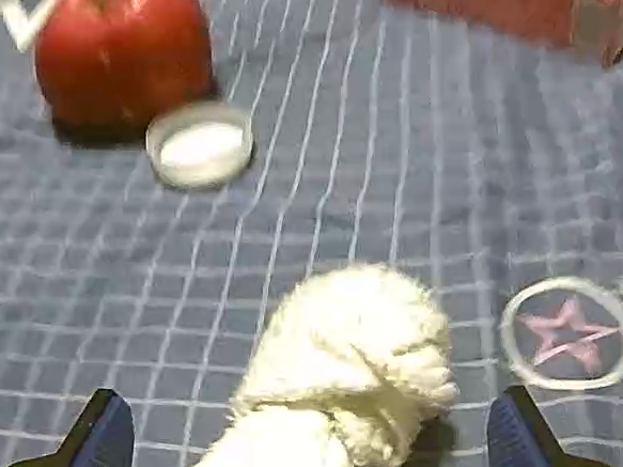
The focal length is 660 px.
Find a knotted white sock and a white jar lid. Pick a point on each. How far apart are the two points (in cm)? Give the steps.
Knotted white sock: pixel (301, 463), depth ~ 11.6 cm
White jar lid: pixel (202, 144), depth ~ 23.3 cm
Difference in the image plane ~ 8.2 cm
Depth difference = 23.3 - 11.6 = 11.7 cm
Straight-line distance = sqrt(difference in the image plane**2 + depth difference**2) = sqrt(8.2**2 + 11.7**2) = 14.3 cm
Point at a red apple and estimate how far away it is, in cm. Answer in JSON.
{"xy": [125, 57], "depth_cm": 22.9}
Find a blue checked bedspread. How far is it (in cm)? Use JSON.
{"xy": [419, 185], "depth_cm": 21.3}
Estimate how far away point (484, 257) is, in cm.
19.0
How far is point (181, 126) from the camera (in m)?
0.239
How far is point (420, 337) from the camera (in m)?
0.130
